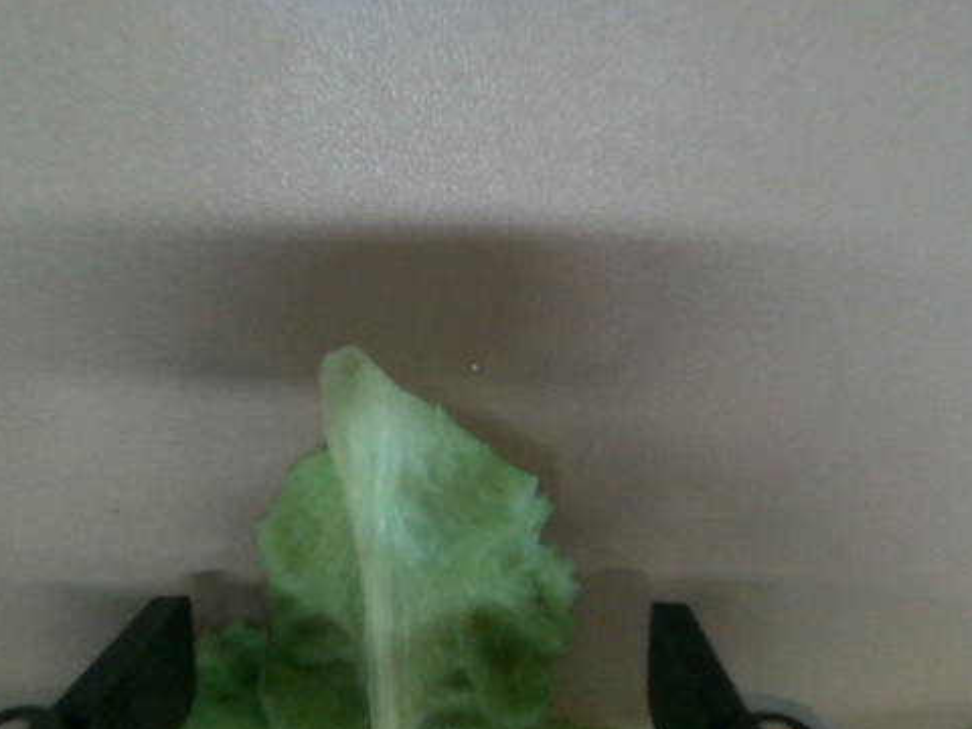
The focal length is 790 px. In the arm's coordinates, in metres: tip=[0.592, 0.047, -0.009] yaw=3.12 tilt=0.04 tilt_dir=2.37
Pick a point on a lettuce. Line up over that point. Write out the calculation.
Lettuce: at (387, 697)
Spot straight below the gripper: (429, 622)
Error right in the image ≈ -0.006 m
Error up in the image ≈ 0.000 m
Image right, in the arm's axes = (cos(yaw), sin(yaw)) = (cos(3.12), sin(3.12)) = (-1.000, 0.022)
Image up, in the arm's axes = (-sin(yaw), cos(yaw)) = (-0.022, -1.000)
Move = error right × image right + error up × image up = -0.006 × (-1.000, 0.022) + 0.000 × (-0.022, -1.000) = (0.006, 0.000) m
Goal = tip + move = (0.592, 0.047) + (0.006, 0.000) = (0.598, 0.047) m
Length of the move = √(0.006² + 0.000²) = 0.006 m
Lined up to begin with (within 0.02 m)? 0.006 < 0.02, so yes
